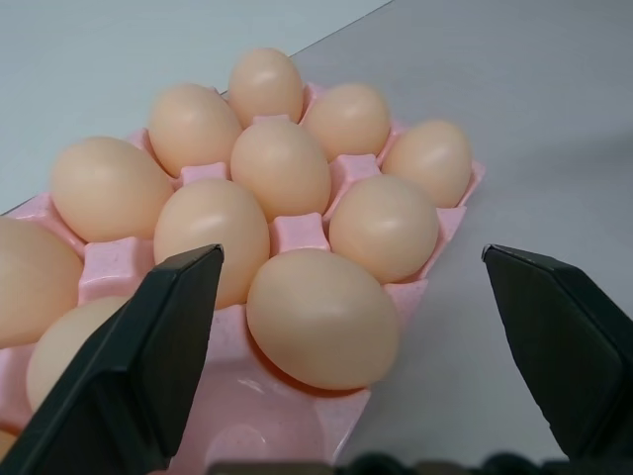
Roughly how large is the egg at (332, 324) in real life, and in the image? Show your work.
True span ≈ 4.7 cm
Edge pixels: (252, 284), (395, 356)
Apparent span = sqrt((395 - 252)^2 + (356 - 284)^2) = 160 px
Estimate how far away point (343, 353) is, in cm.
10.5
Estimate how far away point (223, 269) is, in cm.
11.8
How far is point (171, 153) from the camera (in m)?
0.16
